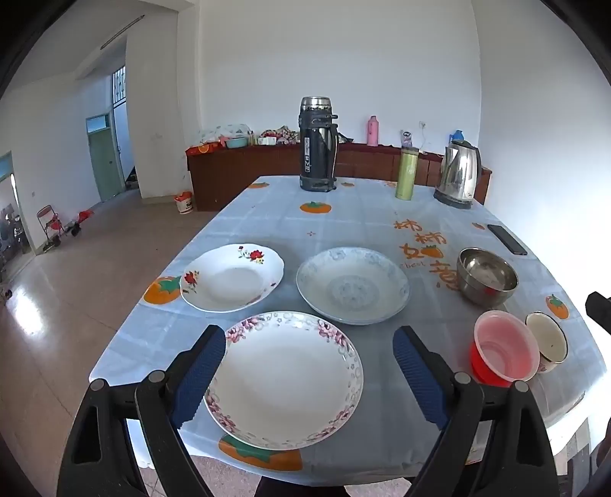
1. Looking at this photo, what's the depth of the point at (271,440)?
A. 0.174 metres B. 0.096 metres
A
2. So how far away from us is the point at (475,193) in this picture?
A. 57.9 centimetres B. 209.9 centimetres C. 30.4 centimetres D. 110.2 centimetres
B
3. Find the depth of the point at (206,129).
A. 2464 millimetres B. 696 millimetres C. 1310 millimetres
A
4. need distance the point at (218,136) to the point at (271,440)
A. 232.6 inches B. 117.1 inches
B
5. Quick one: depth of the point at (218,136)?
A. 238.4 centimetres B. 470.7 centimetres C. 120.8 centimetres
A
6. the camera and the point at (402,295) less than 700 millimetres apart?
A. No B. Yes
B
